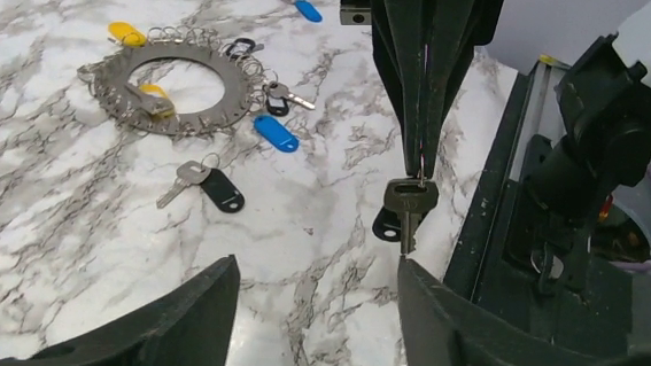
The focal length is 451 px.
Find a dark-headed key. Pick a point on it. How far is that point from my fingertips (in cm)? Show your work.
Where the fingertips would meet: pixel (317, 271), depth ≈ 14.9 cm
Dark-headed key: pixel (408, 206), depth ≈ 20.3 cm
Ahead = object depth - fingertip depth = 20.3 - 14.9 = 5.4 cm
Right of the fingertips ≈ 3.9 cm
Down from the fingertips ≈ -2.2 cm
Total distance = √(ahead² + right² + down²) = √(5.4² + 3.9² + (-2.2)²) = 7.0 cm
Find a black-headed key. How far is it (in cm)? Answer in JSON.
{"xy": [205, 184], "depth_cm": 34.7}
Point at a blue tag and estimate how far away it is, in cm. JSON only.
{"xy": [306, 10], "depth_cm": 56.7}
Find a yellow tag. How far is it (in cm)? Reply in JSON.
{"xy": [128, 33], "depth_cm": 44.7}
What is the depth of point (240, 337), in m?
0.280
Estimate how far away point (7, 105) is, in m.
0.354
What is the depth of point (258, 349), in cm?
27.8
